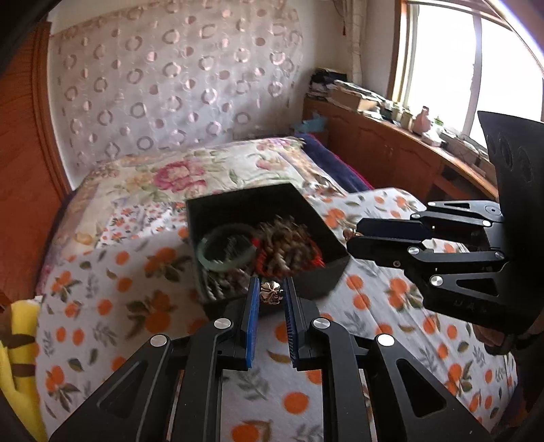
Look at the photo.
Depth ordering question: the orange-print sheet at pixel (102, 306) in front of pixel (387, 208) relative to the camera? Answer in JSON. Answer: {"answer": true}
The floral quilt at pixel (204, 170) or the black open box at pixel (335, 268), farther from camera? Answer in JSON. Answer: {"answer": "floral quilt"}
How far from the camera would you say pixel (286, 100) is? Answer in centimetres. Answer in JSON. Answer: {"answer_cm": 177}
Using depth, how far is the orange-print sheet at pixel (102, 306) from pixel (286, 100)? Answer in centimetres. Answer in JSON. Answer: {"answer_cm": 214}
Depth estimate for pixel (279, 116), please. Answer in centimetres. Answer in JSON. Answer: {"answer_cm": 186}
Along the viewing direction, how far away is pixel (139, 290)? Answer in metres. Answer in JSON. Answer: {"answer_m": 0.19}
